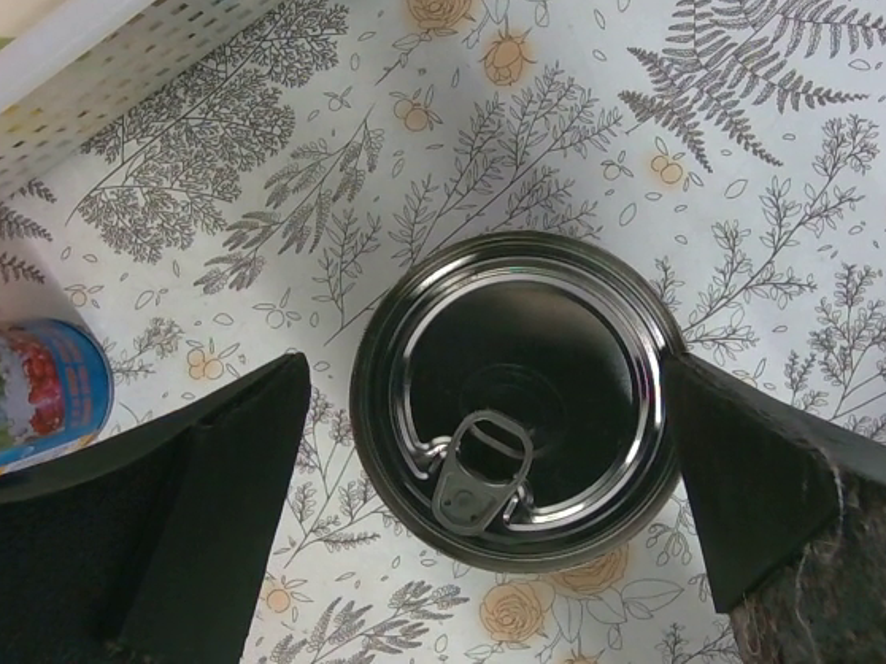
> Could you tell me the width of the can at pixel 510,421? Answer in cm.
It's about 7.8 centimeters across.
